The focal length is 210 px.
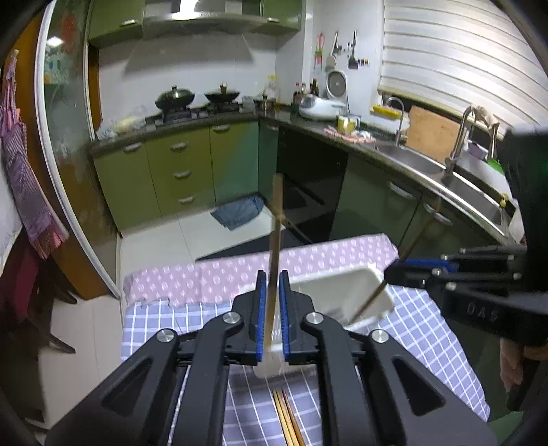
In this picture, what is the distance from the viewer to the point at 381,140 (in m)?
1.056

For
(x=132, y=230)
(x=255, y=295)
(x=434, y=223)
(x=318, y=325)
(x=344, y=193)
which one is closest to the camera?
(x=318, y=325)

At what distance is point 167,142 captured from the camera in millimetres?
1248

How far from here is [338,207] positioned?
3.585 feet

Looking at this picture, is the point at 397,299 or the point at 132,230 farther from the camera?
the point at 132,230

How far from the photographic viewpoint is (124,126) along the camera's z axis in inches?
45.75

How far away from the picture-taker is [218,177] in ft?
5.385

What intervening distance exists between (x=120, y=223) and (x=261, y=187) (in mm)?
1266

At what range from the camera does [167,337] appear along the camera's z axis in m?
0.063

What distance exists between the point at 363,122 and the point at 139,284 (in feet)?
5.220

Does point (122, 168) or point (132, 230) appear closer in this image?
point (122, 168)

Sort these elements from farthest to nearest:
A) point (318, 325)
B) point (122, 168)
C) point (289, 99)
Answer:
point (289, 99), point (122, 168), point (318, 325)

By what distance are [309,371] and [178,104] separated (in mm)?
1695

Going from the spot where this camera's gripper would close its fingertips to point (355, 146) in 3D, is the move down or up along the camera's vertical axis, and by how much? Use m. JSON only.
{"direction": "up", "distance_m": 0.399}

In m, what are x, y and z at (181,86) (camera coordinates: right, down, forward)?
(-0.807, -1.240, 1.456)

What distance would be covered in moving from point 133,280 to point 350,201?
3.174 ft

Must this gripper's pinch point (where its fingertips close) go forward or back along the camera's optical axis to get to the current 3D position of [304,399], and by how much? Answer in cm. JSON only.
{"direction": "forward", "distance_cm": 8.4}

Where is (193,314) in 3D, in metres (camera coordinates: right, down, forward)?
(-0.132, 0.150, 0.318)

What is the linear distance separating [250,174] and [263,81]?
104.4 centimetres

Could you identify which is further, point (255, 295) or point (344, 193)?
point (344, 193)

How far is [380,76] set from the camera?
1077 millimetres

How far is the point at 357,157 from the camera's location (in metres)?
0.868

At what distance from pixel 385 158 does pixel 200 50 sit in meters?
1.794

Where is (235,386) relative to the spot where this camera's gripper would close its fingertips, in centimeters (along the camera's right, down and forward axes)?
(-5.1, 18.9, 9.8)

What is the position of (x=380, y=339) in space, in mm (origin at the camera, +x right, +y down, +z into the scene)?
(40, 42, 62)

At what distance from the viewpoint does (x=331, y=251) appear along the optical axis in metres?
0.452

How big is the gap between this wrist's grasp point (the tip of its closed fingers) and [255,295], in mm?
36
